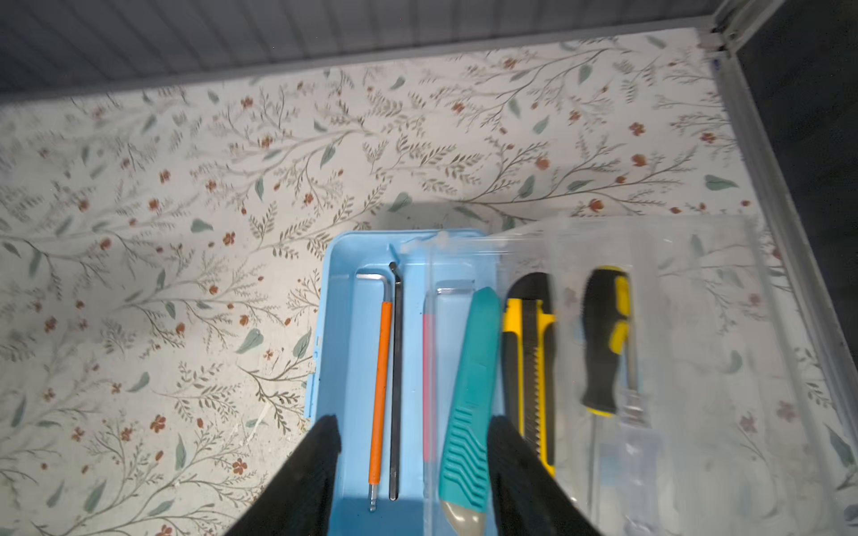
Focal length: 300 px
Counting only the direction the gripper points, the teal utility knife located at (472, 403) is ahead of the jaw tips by 8.7 cm.
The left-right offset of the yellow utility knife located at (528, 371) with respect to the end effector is 8.4 cm right.
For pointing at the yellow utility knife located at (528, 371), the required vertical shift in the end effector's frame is down.
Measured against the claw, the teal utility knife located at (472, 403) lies right.
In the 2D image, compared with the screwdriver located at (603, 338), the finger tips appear lower.
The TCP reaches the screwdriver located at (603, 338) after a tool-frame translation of 11.5 cm right, 3.1 cm down and 7.7 cm forward.
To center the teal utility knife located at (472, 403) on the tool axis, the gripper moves 4.4 cm right and 9.4 cm down.
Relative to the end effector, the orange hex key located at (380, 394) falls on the left.
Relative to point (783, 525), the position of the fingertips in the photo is higher.
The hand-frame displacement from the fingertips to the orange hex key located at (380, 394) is 3.0 cm left, 15.7 cm down and 15.0 cm forward.
